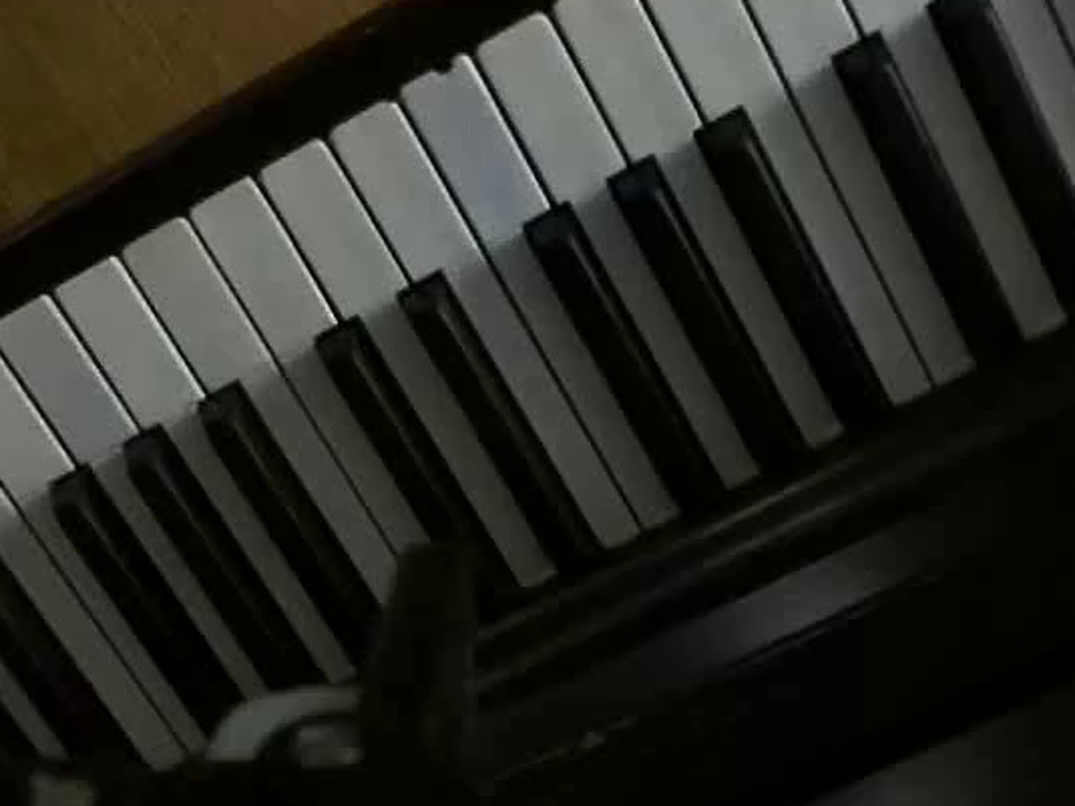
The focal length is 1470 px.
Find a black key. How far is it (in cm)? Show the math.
Location: (873, 83)
Endpoints: (854, 42), (1000, 353)
Apparent size = √((1000 - 854)² + (353 - 42)²) = 344 px
Actual size ≈ 9.5 cm
Depth = focal length × actual size / apparent size = 1470 × 9.5 / 344 = 40.6 cm
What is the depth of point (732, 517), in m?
0.418
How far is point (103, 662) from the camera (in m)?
0.460
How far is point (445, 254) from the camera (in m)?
0.415
